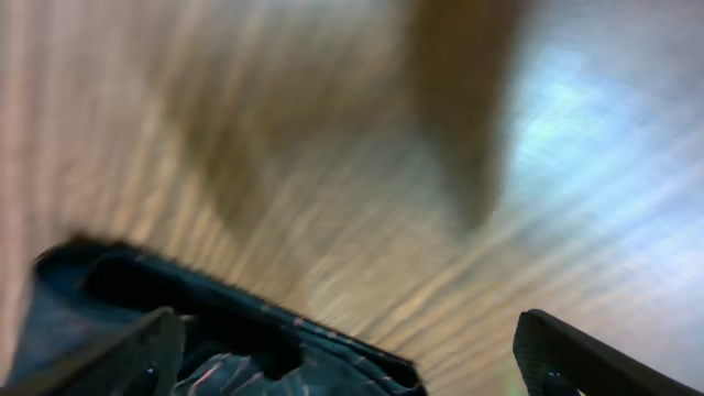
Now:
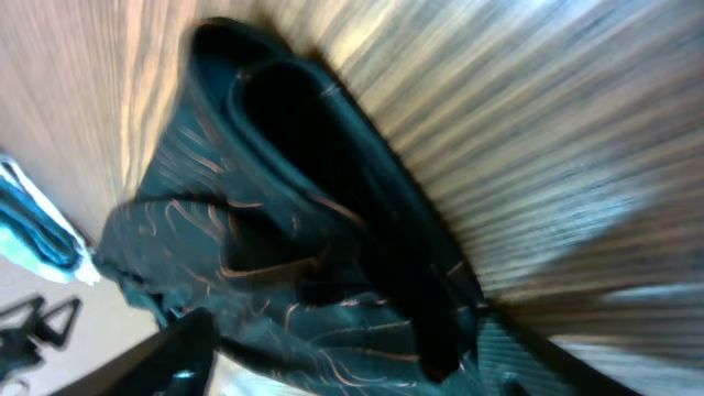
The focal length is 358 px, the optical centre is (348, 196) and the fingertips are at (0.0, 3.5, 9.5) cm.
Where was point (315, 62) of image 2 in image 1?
[121, 247]
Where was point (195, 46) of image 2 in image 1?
[37, 272]
